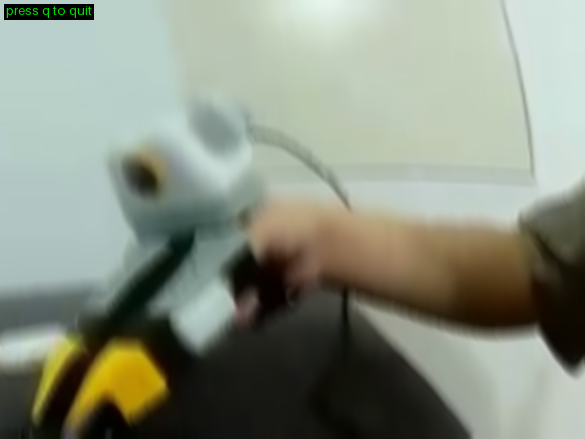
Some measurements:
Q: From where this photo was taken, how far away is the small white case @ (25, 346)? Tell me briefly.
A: The depth is 276mm.
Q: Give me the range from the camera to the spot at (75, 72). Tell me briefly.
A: About 643mm from the camera.
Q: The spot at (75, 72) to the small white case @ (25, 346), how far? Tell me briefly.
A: About 512mm apart.
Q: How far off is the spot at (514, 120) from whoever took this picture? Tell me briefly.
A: It's roughly 733mm from the lens.
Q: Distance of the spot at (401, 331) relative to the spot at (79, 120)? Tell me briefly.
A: Close to 592mm.
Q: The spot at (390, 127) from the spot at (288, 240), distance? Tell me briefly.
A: I get 486mm.
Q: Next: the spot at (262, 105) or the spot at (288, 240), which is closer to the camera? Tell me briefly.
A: The spot at (288, 240), it seems.
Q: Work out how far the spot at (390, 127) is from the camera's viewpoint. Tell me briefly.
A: About 707mm from the camera.
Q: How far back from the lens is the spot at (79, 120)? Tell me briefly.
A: Roughly 648mm from the viewpoint.
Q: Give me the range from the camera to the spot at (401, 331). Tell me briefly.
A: Depth: 698mm.
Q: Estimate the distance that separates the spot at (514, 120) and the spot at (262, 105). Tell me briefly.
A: 437mm
